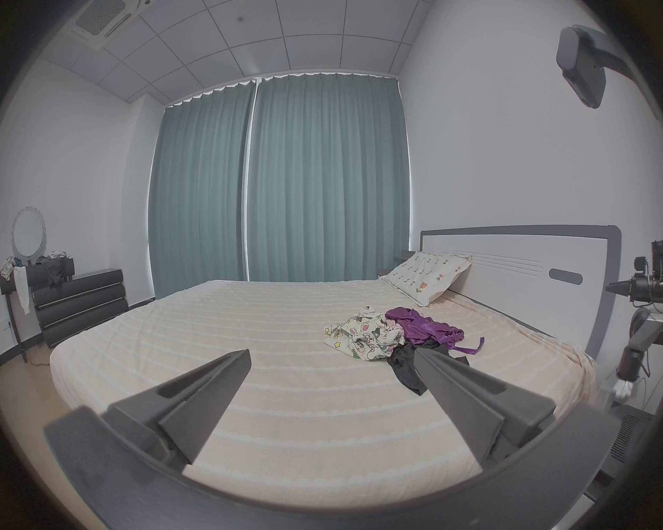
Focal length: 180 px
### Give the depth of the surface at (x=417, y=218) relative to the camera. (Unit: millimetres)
About 1662 mm.

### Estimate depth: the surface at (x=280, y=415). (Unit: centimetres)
About 30.9 cm.

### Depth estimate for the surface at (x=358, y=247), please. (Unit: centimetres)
About 187.7 cm.

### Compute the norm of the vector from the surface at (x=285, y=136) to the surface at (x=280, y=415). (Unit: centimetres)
About 224.6 cm.

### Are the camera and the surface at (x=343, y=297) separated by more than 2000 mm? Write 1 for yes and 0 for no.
0

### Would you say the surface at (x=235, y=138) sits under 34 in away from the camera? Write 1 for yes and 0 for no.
0

